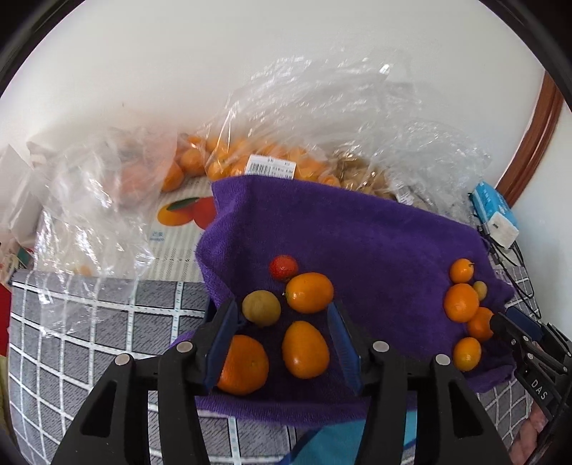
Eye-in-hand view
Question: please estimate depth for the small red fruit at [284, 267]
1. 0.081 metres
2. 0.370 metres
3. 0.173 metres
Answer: 3.

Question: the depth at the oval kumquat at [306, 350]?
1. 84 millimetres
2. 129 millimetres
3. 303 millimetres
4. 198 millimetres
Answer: 2.

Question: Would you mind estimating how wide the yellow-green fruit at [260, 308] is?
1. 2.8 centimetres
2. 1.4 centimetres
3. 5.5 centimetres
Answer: 1.

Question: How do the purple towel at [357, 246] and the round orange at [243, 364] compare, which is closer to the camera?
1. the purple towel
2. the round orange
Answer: 2.

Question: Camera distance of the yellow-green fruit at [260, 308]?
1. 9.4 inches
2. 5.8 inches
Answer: 2.

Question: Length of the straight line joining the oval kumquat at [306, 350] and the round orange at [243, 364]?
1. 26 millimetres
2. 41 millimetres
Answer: 2.

